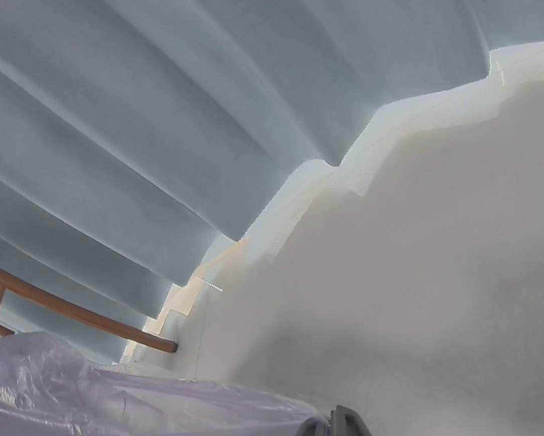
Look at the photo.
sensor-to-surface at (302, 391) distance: 22.3 centimetres
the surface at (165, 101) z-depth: 38.4 centimetres
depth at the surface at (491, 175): 20.5 centimetres
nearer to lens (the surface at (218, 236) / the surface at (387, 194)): the surface at (387, 194)
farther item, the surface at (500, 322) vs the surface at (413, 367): the surface at (413, 367)
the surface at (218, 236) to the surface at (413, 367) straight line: 49.2 centimetres
